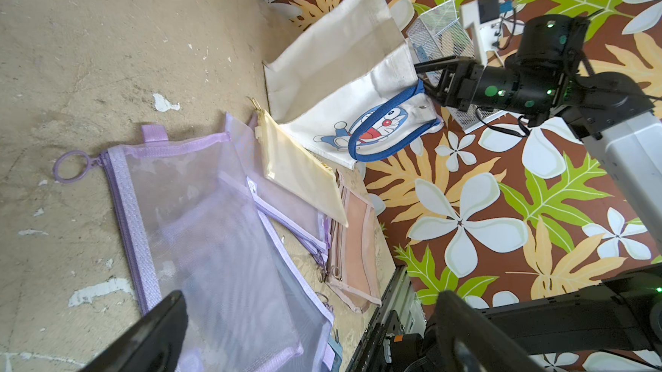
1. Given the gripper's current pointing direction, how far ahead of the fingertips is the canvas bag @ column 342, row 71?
Roughly 35.3 centimetres ahead of the tips.
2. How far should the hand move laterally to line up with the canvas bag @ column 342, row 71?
Just about 4.8 centimetres right.
